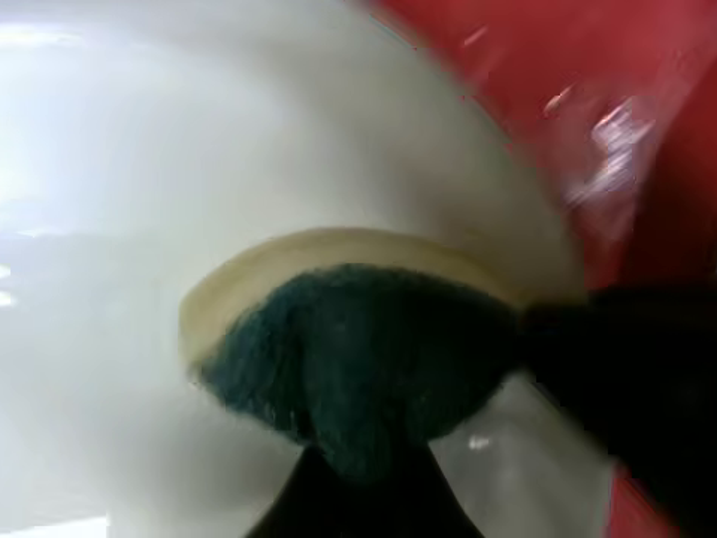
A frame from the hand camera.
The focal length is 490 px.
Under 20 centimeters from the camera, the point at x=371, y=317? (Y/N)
Y

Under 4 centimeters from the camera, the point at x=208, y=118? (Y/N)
N

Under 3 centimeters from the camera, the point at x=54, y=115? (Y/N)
N

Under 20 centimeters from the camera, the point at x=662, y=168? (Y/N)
Y

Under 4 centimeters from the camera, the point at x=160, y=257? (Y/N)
N

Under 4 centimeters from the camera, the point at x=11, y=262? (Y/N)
N

